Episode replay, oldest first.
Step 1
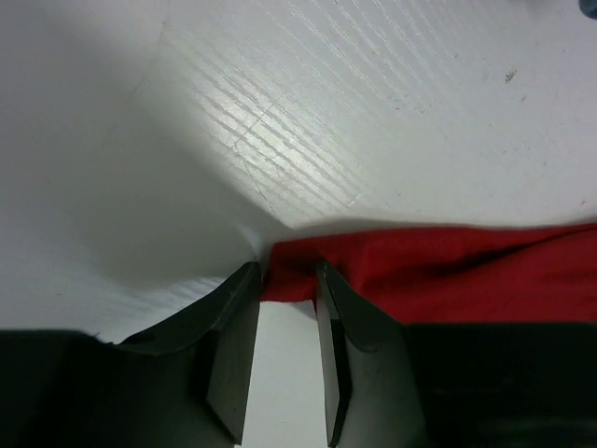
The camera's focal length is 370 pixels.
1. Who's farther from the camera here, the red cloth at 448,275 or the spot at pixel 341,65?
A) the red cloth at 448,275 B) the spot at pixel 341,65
A
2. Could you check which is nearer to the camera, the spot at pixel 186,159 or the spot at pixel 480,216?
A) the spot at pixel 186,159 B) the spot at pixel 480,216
A
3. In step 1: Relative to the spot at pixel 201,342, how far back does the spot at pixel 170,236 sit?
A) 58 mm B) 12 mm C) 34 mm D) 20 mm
A
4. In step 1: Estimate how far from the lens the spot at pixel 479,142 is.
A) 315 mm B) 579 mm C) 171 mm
C
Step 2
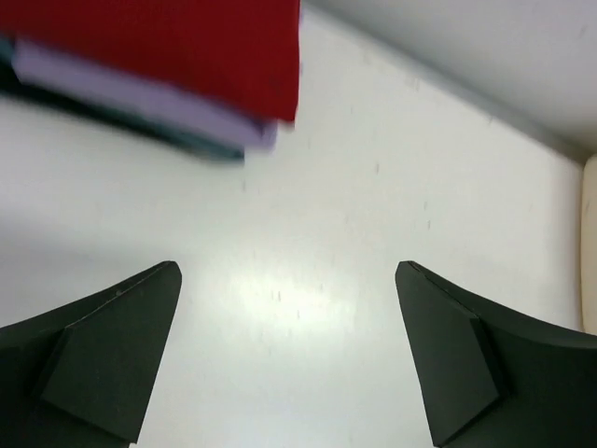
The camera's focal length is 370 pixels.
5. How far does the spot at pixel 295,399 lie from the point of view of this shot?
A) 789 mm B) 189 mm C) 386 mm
C
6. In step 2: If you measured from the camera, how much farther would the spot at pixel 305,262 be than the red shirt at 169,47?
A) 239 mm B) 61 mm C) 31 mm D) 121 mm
D
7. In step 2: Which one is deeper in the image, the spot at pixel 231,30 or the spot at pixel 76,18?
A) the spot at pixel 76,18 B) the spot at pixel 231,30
B
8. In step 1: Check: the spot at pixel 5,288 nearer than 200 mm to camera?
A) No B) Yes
B
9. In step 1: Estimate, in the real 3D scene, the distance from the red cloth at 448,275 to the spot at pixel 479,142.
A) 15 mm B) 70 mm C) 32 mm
B
